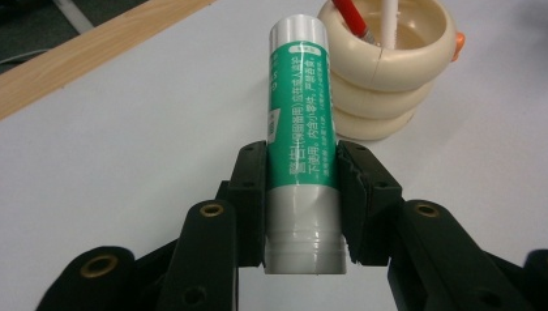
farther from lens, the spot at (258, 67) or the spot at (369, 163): the spot at (258, 67)
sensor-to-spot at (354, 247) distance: 8.2 centimetres
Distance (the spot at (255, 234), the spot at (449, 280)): 4.6 centimetres
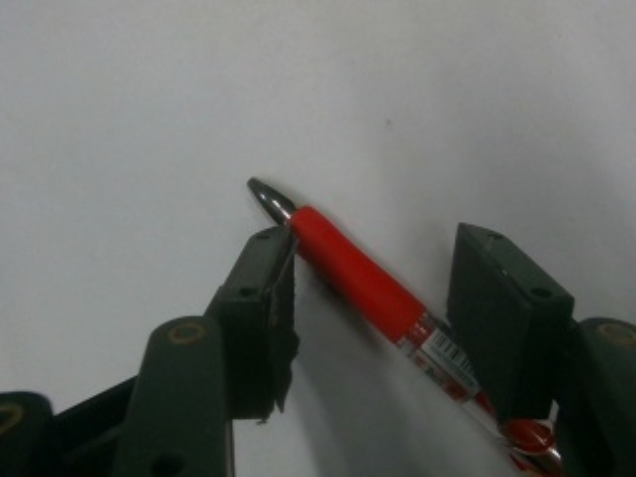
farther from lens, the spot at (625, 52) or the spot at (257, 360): the spot at (625, 52)
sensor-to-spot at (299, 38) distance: 12.5 centimetres
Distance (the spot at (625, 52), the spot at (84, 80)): 15.5 centimetres
